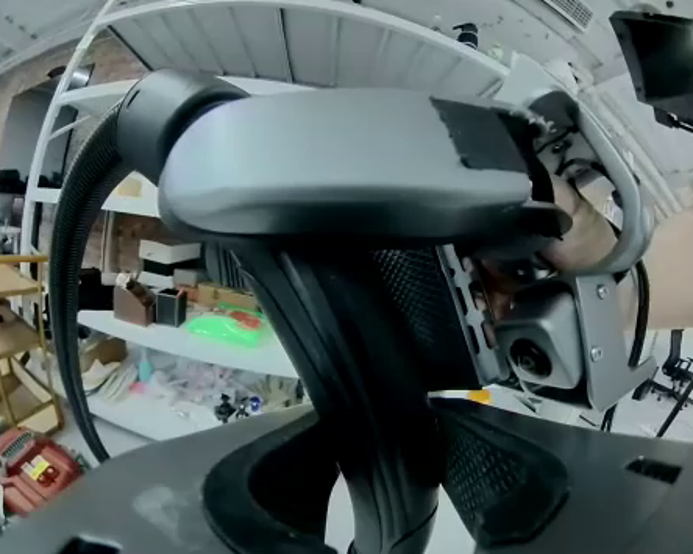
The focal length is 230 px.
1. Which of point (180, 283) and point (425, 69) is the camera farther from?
point (180, 283)
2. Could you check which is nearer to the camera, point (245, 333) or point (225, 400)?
point (245, 333)
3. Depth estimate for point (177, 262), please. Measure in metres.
1.065
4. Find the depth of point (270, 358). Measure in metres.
0.749
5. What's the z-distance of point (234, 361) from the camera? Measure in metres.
0.715
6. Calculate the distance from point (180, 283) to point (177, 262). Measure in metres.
0.108
